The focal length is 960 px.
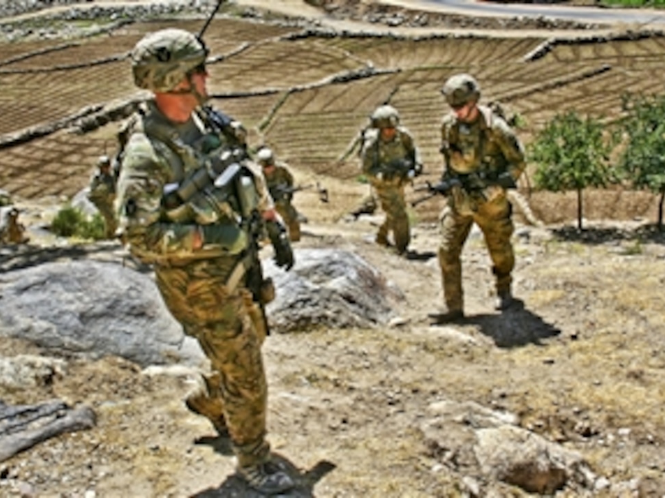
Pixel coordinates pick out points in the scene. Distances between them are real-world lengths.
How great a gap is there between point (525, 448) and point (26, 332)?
3.76m

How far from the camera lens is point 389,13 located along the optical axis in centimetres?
4195

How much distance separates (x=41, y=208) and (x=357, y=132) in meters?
8.70

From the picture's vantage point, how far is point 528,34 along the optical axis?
35.3 meters

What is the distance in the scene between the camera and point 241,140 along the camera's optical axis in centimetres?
536

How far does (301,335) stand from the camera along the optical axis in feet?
27.3

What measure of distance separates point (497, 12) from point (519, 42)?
23.5ft

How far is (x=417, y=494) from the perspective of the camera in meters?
5.38

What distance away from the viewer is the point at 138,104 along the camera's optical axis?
526 centimetres

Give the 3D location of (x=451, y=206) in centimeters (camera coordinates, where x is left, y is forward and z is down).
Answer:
(-110, 881, -39)

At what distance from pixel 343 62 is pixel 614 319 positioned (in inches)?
1029

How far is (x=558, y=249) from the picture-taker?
1224 cm

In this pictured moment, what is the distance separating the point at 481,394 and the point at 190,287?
9.34 ft

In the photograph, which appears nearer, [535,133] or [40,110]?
[535,133]

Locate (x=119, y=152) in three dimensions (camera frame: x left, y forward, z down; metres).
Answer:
(1.16, 5.22, -0.53)

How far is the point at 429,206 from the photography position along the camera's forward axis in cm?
1821

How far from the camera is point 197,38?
4.92 meters

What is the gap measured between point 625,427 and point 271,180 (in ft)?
26.4

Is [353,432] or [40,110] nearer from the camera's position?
[353,432]

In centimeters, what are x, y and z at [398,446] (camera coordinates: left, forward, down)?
(-41, 588, 121)

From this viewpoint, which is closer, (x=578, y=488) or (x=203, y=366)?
(x=578, y=488)

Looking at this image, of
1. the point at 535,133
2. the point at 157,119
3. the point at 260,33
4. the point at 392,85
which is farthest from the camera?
the point at 260,33

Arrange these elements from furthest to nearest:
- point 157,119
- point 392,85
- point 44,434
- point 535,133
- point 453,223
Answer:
point 392,85 > point 535,133 > point 453,223 > point 44,434 > point 157,119
